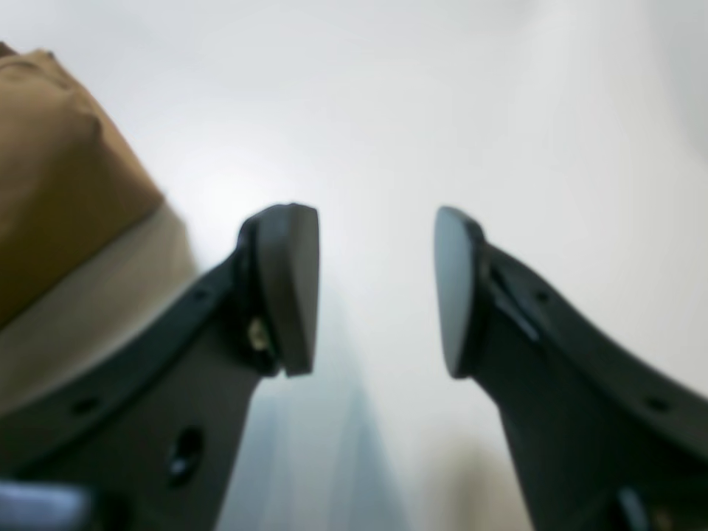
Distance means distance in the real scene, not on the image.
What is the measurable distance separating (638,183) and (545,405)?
17.9 cm

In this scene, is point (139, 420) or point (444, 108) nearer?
point (139, 420)

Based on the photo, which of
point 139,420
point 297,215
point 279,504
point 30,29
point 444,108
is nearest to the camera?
point 139,420

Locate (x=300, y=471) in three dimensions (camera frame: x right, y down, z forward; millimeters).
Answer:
(-22, 86, 169)

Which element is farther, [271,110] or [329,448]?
[271,110]

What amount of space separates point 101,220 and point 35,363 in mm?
77

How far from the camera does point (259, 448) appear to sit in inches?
6.93

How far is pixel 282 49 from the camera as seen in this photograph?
283mm

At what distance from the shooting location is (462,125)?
22.9 centimetres

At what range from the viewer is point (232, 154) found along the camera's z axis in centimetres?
24.8

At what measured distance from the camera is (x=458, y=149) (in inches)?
8.78

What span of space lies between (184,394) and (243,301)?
2.3 cm

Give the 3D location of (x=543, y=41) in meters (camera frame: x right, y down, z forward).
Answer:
(0.118, -0.139, 0.244)

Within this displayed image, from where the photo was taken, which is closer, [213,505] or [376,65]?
[213,505]

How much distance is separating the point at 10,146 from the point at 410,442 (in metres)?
0.218

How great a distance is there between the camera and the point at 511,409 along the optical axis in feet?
0.262

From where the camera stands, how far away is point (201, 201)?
0.775 ft

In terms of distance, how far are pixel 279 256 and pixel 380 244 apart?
0.409 ft

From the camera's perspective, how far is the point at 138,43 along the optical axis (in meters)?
0.311

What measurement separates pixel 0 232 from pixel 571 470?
0.779ft

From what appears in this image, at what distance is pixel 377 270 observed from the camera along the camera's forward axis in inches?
7.91

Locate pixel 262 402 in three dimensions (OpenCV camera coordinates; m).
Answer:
(-0.041, 0.061, 0.184)

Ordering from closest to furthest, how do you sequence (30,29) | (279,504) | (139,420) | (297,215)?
(139,420) < (297,215) < (279,504) < (30,29)
